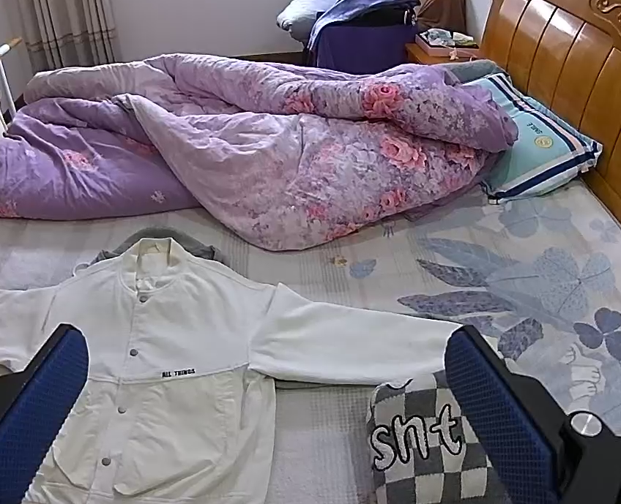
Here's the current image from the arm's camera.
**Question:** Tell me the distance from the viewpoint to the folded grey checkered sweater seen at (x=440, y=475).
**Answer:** Close to 585 millimetres.

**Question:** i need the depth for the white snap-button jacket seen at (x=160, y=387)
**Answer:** Maybe 778 millimetres.

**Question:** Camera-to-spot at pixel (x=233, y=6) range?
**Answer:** Close to 3014 millimetres.

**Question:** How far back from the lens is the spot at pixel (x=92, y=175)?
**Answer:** The depth is 1153 millimetres.

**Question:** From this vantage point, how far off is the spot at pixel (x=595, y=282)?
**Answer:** The spot at pixel (x=595, y=282) sits about 943 millimetres away.

